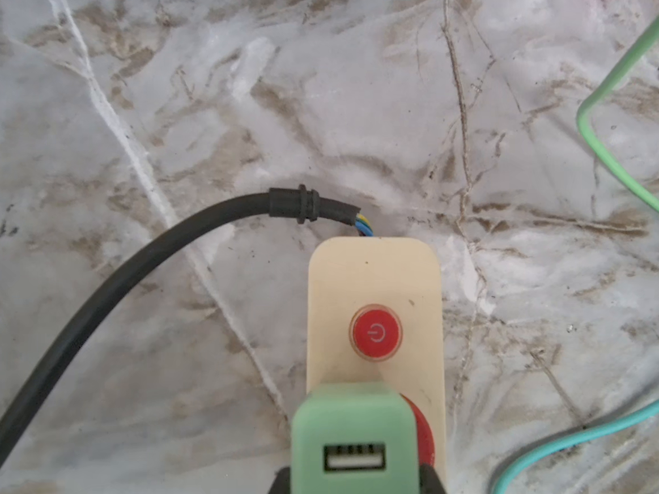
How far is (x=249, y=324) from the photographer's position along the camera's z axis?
0.471 feet

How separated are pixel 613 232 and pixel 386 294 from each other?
103mm

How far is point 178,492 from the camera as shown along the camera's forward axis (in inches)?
5.29

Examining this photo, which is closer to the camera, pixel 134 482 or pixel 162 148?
pixel 134 482

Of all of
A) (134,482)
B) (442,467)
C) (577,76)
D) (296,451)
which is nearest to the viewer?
(296,451)

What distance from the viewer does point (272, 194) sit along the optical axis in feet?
0.467

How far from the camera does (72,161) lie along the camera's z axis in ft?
0.515

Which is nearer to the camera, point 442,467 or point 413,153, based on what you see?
point 442,467

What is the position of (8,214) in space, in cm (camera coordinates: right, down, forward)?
(-12.0, -1.1, 15.4)

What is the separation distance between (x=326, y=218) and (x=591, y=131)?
11.4cm

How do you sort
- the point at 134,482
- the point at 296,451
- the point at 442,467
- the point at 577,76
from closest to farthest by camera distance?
the point at 296,451 < the point at 442,467 < the point at 134,482 < the point at 577,76

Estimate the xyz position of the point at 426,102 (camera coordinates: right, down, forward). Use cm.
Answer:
(4.0, -5.5, 15.7)

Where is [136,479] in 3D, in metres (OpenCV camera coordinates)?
(-0.067, 0.077, 0.136)

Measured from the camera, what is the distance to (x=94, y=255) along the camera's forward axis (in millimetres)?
150

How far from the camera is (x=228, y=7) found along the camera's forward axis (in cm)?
16.6

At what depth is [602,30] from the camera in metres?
0.159

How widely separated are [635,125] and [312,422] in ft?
0.557

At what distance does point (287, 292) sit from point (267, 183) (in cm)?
4.0

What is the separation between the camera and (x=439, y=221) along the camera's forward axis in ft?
0.485

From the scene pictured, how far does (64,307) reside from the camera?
0.147 metres

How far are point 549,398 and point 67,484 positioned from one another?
176 millimetres

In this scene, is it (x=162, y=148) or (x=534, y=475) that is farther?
(x=162, y=148)

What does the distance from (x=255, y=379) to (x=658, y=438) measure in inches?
6.01
